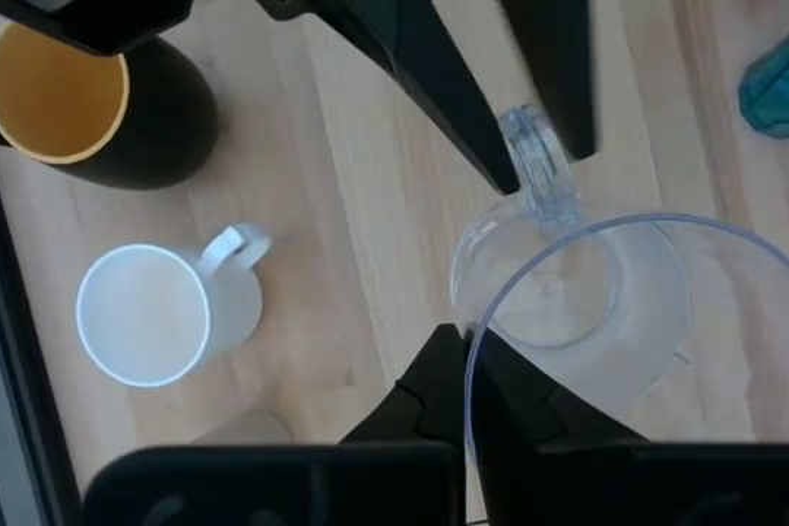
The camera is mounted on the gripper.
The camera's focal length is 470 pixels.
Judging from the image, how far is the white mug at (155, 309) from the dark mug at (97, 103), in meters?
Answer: about 0.135 meters
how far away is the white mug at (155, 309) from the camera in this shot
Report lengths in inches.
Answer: about 11.3 inches
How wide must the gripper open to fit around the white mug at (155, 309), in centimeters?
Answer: about 7.4 centimeters
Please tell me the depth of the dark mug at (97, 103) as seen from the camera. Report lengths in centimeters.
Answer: about 29.3 centimeters
